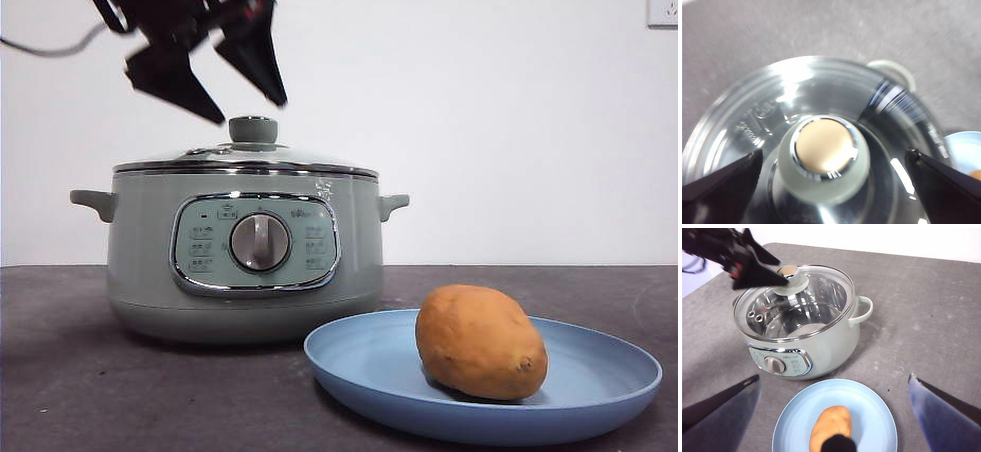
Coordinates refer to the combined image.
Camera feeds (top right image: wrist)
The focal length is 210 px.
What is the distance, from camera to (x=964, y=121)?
0.38m

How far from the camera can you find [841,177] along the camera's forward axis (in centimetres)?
14.9

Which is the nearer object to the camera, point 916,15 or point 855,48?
point 855,48

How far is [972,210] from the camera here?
0.08 metres

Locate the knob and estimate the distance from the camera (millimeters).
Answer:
(824,161), 144 millimeters

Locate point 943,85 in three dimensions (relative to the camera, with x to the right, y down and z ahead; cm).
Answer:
(21.1, -5.2, 41.4)

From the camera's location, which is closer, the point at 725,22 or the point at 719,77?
the point at 719,77

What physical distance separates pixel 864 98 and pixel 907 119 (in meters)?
0.06

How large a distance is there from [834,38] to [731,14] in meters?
0.23

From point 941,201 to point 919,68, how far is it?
14.73 inches

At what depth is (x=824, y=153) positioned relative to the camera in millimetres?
146

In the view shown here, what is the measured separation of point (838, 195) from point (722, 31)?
0.44m

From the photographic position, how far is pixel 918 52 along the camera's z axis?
448mm

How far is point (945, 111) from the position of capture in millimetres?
388

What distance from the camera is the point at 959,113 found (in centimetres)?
38.7

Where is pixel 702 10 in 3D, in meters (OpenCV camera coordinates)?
(-0.291, -0.224, 0.467)

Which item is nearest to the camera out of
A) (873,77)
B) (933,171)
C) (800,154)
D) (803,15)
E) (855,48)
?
(933,171)

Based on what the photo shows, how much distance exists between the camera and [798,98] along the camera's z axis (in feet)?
0.83
